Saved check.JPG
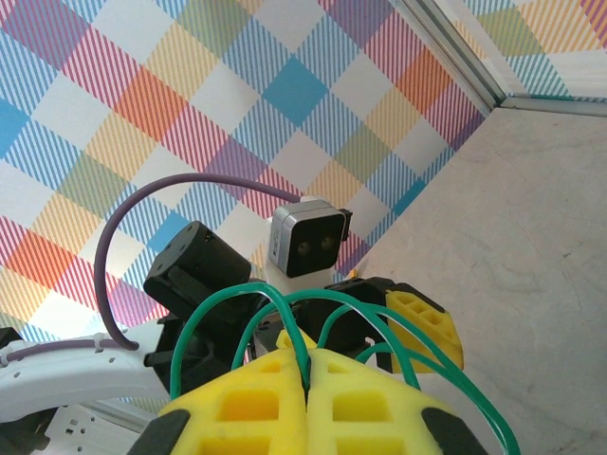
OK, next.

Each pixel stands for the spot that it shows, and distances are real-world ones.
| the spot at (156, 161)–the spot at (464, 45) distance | 581mm |
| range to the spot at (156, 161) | 652mm |
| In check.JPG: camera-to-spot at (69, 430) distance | 426mm |
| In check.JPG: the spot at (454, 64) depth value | 684mm |
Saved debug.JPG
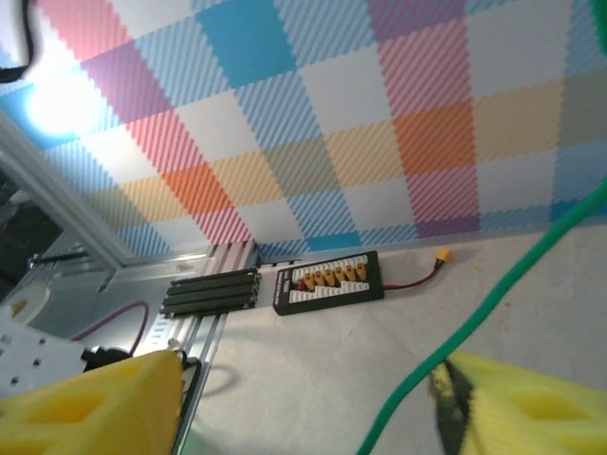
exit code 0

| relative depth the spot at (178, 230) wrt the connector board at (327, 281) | 170mm |
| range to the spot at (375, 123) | 448mm |
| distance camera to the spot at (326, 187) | 528mm |
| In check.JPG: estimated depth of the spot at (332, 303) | 249mm |
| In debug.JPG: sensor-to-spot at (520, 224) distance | 516mm |
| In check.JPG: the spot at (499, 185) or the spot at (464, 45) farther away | the spot at (464, 45) |
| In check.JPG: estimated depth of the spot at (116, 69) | 588mm |
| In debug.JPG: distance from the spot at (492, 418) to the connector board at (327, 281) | 417mm |
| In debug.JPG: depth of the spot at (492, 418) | 65mm |
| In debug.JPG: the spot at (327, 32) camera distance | 386mm |
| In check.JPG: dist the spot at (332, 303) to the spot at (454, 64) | 621mm |
